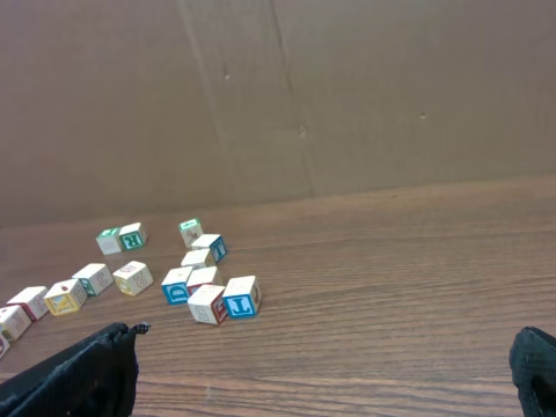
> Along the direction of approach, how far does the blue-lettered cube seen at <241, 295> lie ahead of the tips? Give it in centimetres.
That'd be 24.0 cm.
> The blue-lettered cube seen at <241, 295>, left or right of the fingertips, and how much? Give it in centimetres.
From here, 9.5 cm to the left.
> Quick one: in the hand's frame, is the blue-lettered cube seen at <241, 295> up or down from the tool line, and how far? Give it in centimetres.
It's 17.1 cm down in the gripper's frame.
